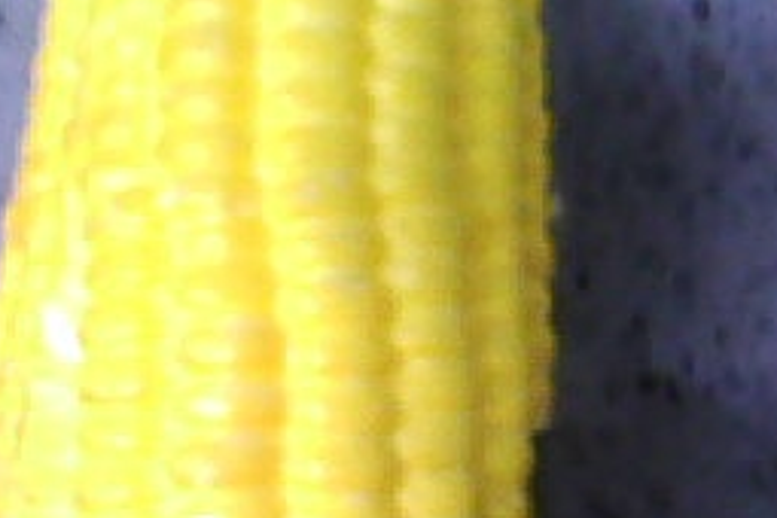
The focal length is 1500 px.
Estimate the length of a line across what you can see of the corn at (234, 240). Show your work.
Physical size ≈ 4.2 cm
Endpoints: (4, 240), (546, 240)
Size in the image = 546 - 4 = 542 px
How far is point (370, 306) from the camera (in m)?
0.10
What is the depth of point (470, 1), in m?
0.12
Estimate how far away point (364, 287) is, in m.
0.10
